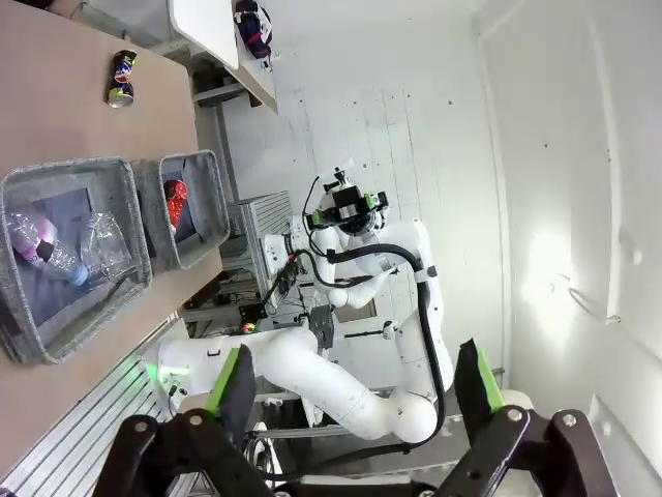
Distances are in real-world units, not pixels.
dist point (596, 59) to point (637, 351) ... 5.5 feet
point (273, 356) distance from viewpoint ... 2.7 feet
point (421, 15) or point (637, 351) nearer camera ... Point (637, 351)
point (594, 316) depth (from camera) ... 6.7 feet
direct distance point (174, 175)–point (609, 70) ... 7.2 feet
